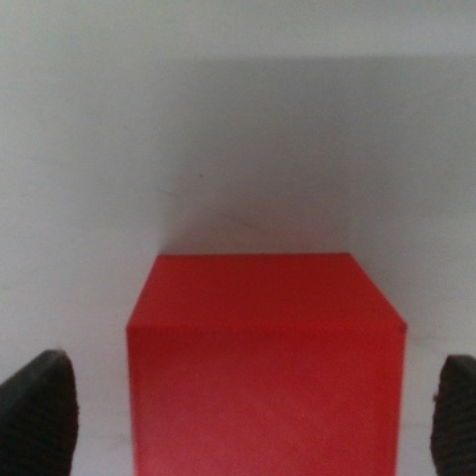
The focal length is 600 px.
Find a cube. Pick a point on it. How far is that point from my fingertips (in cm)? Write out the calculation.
Where the fingertips would meet: pixel (250, 402), depth ≈ 11.9 cm
Cube: pixel (262, 360), depth ≈ 10.2 cm
Ahead = object depth - fingertip depth = 10.2 - 11.9 = -1.7 cm
Right of the fingertips ≈ 0.1 cm
Down from the fingertips ≈ -1.2 cm
Total distance = √(ahead² + right² + down²) = √((-1.7)² + 0.1² + (-1.2)²) = 2.1 cm
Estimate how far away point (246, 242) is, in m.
0.14
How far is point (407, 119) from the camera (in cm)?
14.1
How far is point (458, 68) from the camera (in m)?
0.14
